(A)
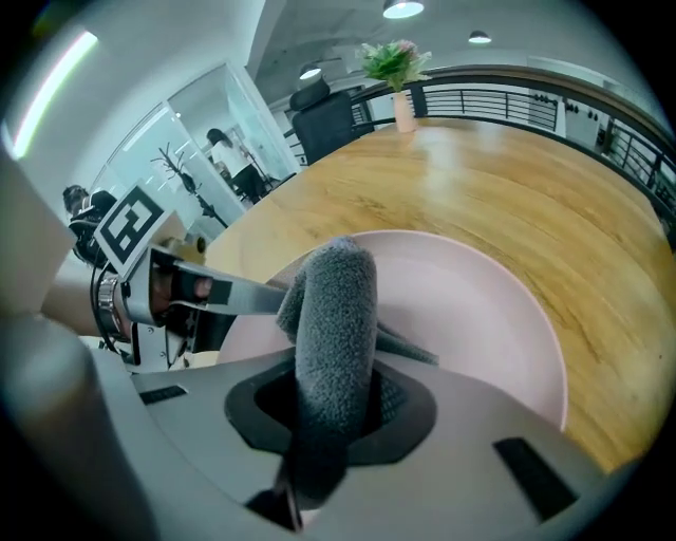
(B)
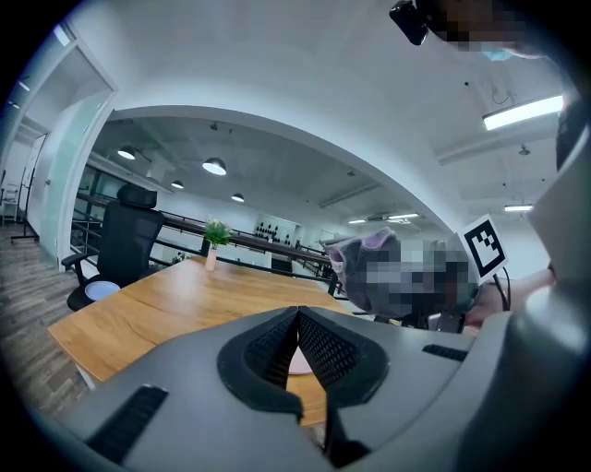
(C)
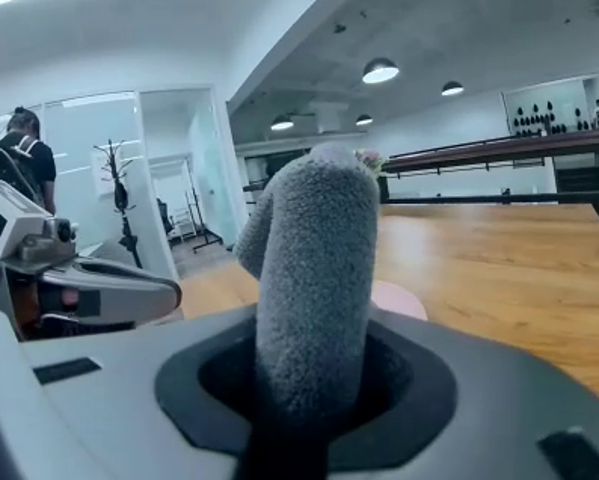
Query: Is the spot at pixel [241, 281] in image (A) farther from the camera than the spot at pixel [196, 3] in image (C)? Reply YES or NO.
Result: NO
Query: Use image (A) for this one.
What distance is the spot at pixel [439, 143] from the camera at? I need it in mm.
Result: approximately 280mm
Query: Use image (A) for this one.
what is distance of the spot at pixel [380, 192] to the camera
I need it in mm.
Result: approximately 231mm
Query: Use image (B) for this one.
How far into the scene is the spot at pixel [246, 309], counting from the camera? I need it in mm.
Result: approximately 489mm
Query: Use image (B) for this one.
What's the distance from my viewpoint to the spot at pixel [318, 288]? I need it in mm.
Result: approximately 1047mm
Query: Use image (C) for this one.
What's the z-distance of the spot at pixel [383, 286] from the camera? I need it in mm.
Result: approximately 430mm
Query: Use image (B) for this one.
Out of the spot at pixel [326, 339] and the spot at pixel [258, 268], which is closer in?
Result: the spot at pixel [326, 339]
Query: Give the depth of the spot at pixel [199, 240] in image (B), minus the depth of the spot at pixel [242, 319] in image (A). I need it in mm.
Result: 4877mm
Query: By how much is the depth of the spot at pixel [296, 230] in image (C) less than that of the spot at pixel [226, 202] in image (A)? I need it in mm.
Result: 1917mm
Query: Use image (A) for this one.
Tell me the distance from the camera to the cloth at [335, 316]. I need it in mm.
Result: approximately 63mm
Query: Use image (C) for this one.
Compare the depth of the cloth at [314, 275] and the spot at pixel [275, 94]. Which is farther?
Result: the spot at pixel [275, 94]
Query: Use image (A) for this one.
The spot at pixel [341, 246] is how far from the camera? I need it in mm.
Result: approximately 77mm
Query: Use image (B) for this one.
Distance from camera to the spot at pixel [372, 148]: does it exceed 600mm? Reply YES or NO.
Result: YES
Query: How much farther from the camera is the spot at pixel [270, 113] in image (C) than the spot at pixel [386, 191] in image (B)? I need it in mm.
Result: 1196mm
